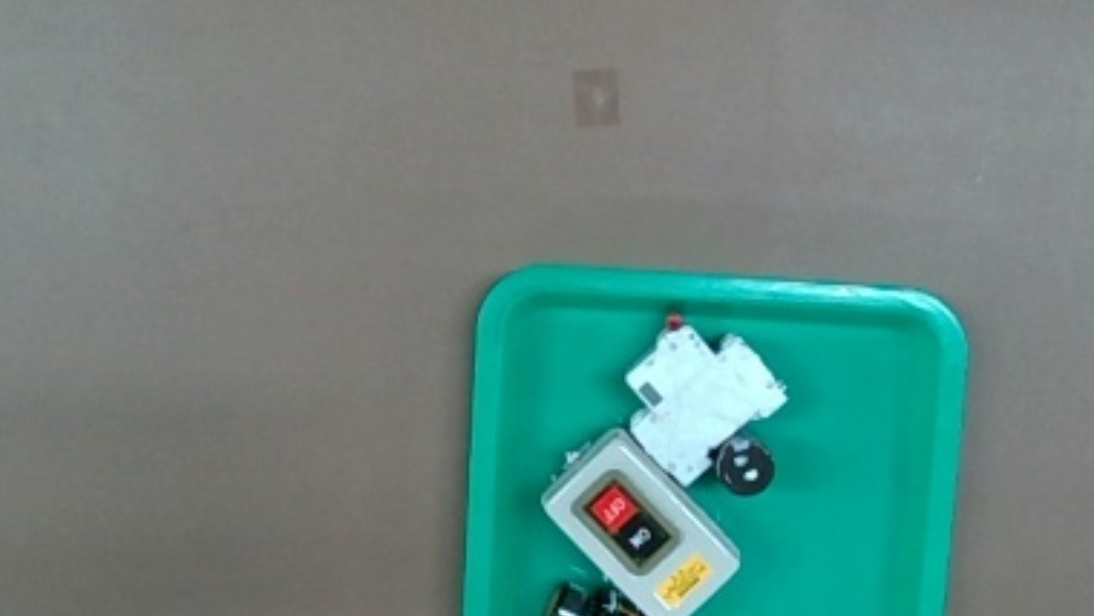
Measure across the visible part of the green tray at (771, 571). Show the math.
True size: about 26.1 cm
Edge pixels: (468, 557), (945, 580)
Size in pixels = sqrt((945 - 468)^2 + (580 - 557)^2) = 478 px
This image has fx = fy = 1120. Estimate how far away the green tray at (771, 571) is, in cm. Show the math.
Depth = focal length * true size / size in pixels = 1120 * 26.1 / 478 = 61.2 cm
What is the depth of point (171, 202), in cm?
61.0
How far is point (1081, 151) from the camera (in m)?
0.615
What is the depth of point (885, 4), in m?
0.604
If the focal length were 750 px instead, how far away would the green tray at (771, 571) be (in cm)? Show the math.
Depth = focal length * true size / size in pixels = 750 * 26.1 / 478 = 41.0 cm
